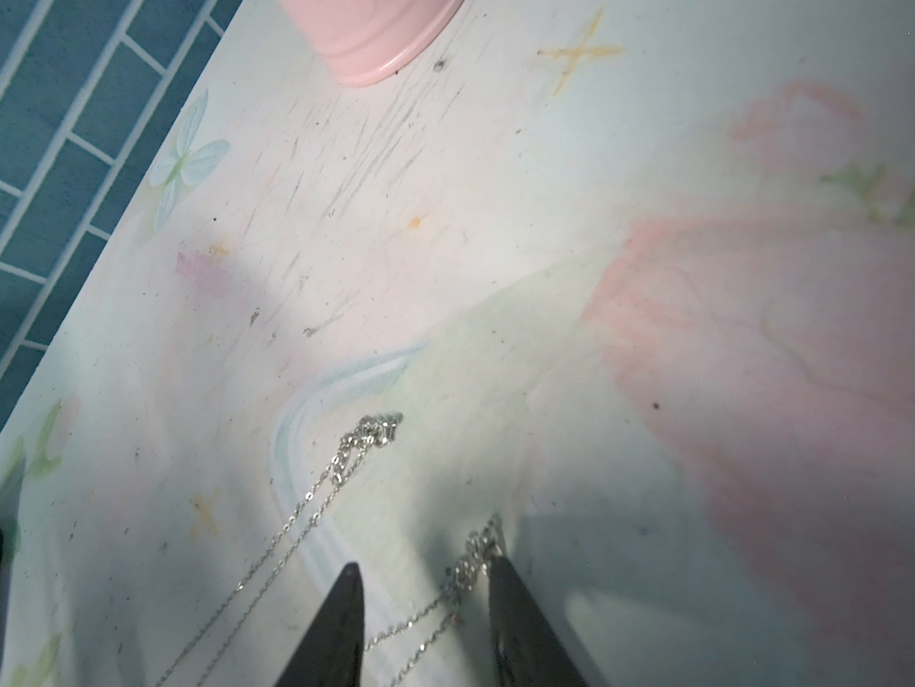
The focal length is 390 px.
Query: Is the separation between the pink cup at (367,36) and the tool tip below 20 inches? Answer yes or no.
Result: Yes.
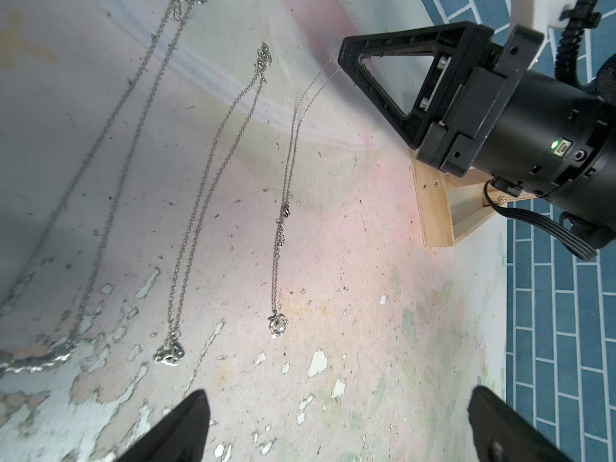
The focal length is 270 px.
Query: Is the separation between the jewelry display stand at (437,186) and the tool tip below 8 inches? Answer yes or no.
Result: No.
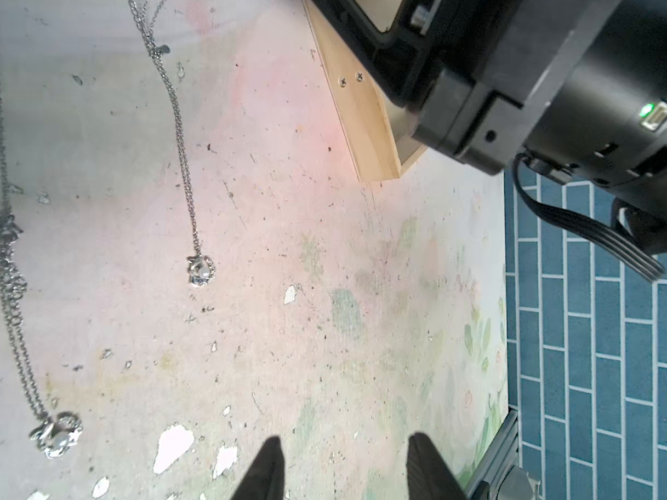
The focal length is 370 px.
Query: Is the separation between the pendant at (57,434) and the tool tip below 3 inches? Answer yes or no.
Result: No.
